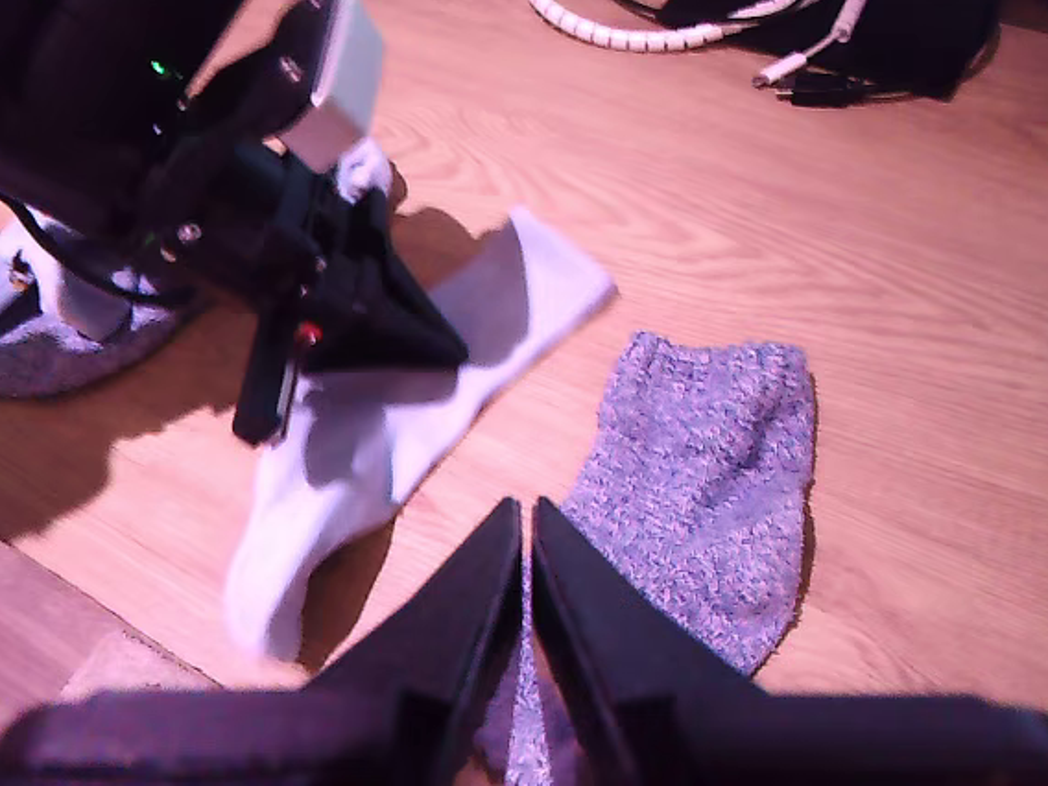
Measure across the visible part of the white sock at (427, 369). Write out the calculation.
Physical span ≈ 23.2 cm
Edges: (225, 601), (549, 230)
Span in the image = √((549 - 225)² + (601 - 230)²) = 493 px
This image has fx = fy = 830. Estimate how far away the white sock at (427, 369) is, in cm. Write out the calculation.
Distance from the camera = focal length × physical span / span in the image = 830 × 23.2 / 493 = 39.1 cm
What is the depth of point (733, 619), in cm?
29.9
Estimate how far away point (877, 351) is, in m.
0.372
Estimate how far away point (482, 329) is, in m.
0.394
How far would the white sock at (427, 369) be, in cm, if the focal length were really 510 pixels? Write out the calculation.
Distance from the camera = focal length × physical span / span in the image = 510 × 23.2 / 493 = 24.0 cm
